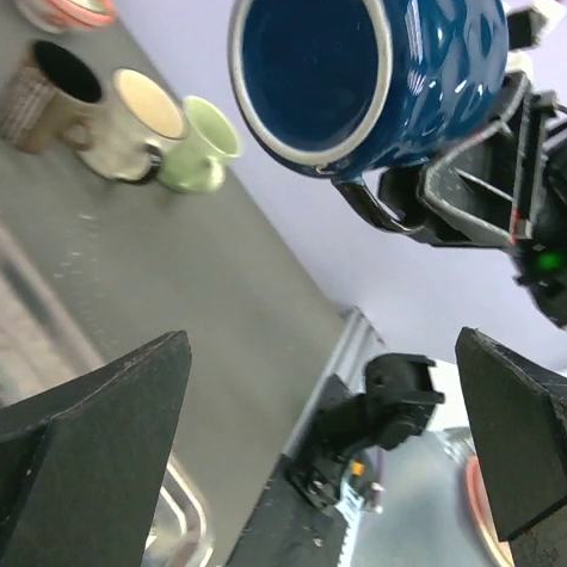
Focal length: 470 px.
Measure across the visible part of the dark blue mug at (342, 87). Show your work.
Physical span ≈ 11.0 cm
Edge pixels: (233, 87), (499, 87)
Span in pixels = 499 - 233 = 266 px
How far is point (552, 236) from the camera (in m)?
0.35
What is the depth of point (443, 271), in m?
0.79
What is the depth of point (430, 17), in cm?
14.6
